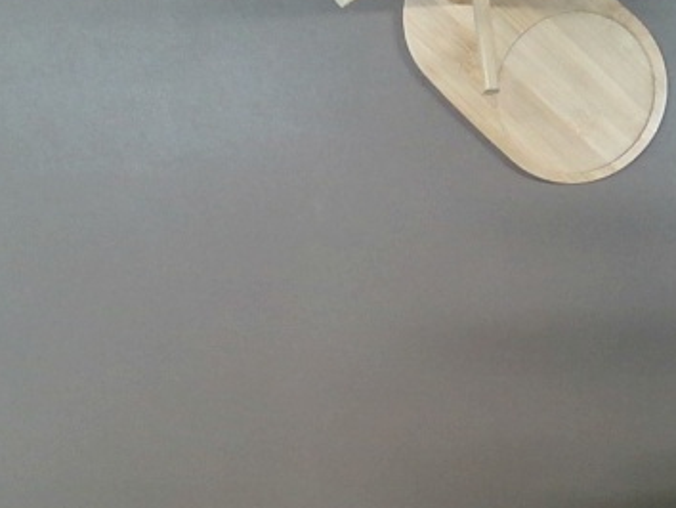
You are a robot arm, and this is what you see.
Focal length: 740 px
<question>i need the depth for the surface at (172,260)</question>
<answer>The camera is 61.2 centimetres from the surface at (172,260).</answer>
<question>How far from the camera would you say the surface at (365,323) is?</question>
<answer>60.8 centimetres, roughly.</answer>
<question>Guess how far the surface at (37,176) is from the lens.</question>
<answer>Looks like 61.0 centimetres.</answer>
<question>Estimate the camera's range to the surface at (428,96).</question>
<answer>Close to 57.8 centimetres.</answer>
